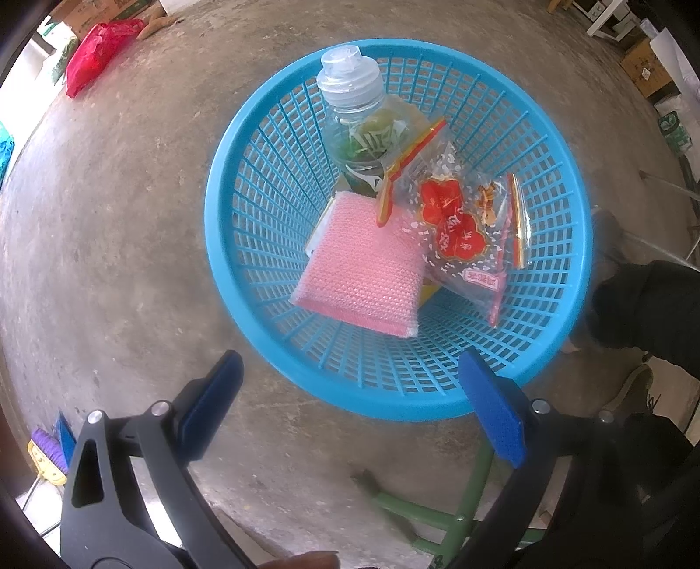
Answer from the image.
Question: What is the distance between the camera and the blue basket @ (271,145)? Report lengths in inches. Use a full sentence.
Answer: Relative to the camera, the blue basket @ (271,145) sits at a depth of 6.3 inches.

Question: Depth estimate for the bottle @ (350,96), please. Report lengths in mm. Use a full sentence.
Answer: From the viewpoint of this photo, the bottle @ (350,96) is 136 millimetres away.

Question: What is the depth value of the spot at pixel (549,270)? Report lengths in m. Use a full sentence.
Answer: In this image, the depth of the spot at pixel (549,270) is roughly 0.160 metres.

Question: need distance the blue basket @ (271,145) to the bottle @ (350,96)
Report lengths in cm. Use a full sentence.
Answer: A straight line from the blue basket @ (271,145) to the bottle @ (350,96) would be 6.2 centimetres long.

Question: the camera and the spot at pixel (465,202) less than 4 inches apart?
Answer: No.

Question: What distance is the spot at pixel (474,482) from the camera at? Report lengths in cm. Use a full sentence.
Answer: From where the picture was taken, the spot at pixel (474,482) is about 30.4 centimetres away.

